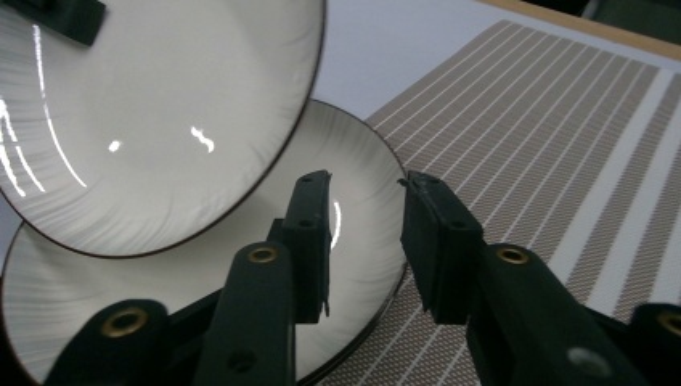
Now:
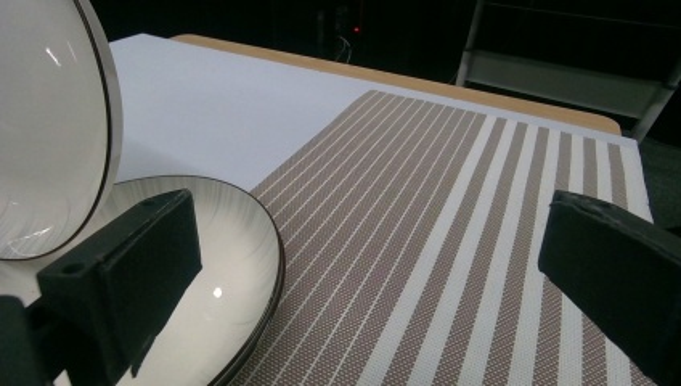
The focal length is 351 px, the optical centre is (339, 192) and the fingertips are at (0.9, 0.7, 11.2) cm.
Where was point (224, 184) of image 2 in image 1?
[338, 111]
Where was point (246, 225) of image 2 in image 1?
[364, 162]
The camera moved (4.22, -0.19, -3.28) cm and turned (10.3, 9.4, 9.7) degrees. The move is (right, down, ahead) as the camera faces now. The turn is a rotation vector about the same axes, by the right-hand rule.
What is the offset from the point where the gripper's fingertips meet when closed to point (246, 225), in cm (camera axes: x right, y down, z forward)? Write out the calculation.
Same point in image 1: (364, 162)
Lens distortion: small
Without the rotation = (364, 162) rotated by (-10.3, -9.4, -9.7) degrees = (306, 226)
Shift in x = 306 - 246 = 60 px
Pixels from centre = 306 - 339 = -33 px
Depth = (focal length * move right - pixels from centre * move ahead) / shift = (351 * 4.22 - (-33) * (-3.28)) / 60 = (1481.22 - 108.24) / 60 = 1372.98 / 60 = 22.9 cm
Right of the camera = (x - centre x) * depth / focal length = (246 - 339) * 22.9 / 351 = -6.1 cm
Down from the camera = (y - centre y) * depth / focal length = (225 - 192) * 22.9 / 351 = 2.2 cm
Offset = (right, down, depth) - fingertips = (-6.1, 2.2, 22.9) - (0.9, 0.7, 11.2) = (-7.0, 1.5, 11.7) cm
Is that point where the fingertips would close? no
